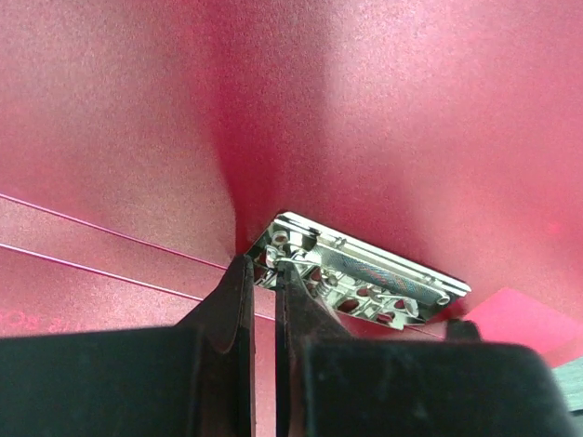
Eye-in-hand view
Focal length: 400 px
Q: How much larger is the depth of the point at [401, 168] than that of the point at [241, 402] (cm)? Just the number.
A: 6.0
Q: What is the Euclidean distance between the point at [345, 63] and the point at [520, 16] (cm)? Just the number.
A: 4.9
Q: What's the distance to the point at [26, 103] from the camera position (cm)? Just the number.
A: 10.6
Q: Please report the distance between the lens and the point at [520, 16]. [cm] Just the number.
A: 11.1
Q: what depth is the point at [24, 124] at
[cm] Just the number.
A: 10.9
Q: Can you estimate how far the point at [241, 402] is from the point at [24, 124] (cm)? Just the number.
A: 9.6
